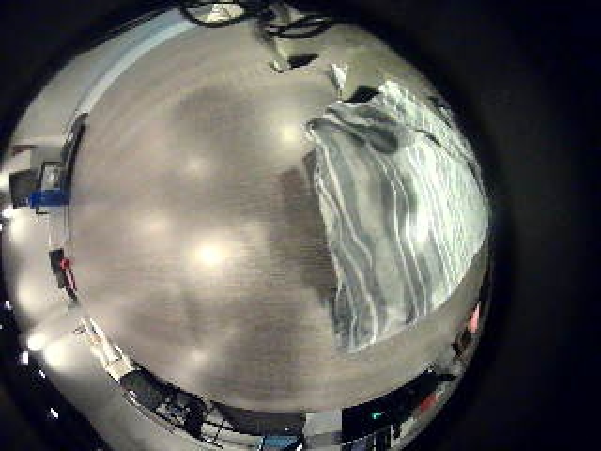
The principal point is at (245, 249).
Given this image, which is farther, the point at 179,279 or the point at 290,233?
the point at 179,279

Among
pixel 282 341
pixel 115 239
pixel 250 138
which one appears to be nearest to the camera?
pixel 250 138

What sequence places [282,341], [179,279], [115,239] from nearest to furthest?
1. [282,341]
2. [179,279]
3. [115,239]

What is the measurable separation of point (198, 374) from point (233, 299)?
0.616ft

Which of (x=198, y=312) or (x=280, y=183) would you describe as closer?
(x=280, y=183)

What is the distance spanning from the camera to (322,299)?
0.357 feet

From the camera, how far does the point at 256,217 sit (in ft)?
0.370

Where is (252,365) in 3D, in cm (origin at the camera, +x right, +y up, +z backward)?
(1.0, -14.4, -14.4)

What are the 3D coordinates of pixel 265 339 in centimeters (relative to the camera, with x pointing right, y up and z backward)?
(2.2, -9.4, -13.1)

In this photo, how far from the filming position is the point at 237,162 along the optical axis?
0.108 meters

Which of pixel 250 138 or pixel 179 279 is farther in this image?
pixel 179 279

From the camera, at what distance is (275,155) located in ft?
0.325

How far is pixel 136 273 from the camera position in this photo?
0.570 ft

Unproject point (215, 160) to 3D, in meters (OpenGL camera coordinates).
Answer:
(-0.027, 0.082, -0.114)

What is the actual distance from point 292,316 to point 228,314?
6.4 centimetres

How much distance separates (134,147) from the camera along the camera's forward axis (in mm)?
141

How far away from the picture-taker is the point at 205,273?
13.6 centimetres

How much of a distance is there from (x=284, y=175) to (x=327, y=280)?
0.304 feet

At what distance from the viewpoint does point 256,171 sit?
106 mm

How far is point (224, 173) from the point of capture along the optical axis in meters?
0.114

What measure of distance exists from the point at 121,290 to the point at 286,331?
0.281 meters

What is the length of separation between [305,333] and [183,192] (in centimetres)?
18.5

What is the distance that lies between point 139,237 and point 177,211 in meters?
0.076
